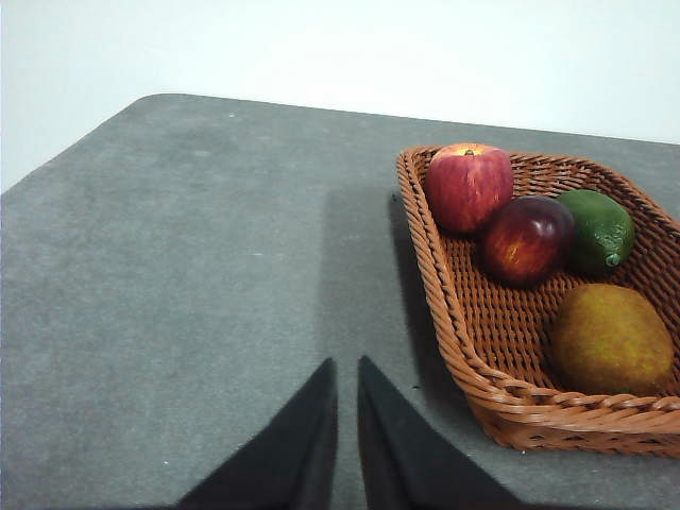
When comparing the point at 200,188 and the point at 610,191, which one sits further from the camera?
the point at 200,188

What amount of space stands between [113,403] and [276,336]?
0.09 metres

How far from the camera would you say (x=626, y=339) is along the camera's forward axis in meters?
0.24

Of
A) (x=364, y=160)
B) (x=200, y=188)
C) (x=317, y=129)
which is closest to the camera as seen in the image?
(x=200, y=188)

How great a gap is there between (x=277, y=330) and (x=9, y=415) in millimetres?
140

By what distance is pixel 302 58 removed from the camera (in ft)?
2.19

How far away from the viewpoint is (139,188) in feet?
1.44

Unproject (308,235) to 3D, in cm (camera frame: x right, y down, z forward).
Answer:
(-3.3, -1.7, 40.1)

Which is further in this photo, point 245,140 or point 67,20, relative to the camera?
point 67,20

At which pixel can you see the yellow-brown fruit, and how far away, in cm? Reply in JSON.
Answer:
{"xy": [611, 340], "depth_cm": 24.5}

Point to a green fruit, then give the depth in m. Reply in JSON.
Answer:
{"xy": [597, 227], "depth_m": 0.342}

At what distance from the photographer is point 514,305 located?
0.33 meters

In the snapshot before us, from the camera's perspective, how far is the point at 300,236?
0.40 m

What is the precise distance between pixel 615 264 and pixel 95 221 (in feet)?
1.29

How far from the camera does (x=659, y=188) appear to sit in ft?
1.87

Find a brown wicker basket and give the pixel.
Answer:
(468, 330)

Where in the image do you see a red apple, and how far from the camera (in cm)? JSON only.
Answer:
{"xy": [468, 186], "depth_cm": 36.5}

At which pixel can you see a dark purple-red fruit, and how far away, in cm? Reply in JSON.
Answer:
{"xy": [528, 239], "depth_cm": 31.9}

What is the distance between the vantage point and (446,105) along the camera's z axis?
2.314 feet

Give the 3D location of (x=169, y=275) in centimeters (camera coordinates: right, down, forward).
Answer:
(-12.4, 1.4, 33.6)

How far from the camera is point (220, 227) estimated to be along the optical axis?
0.40 metres

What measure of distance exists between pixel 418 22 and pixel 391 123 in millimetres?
132
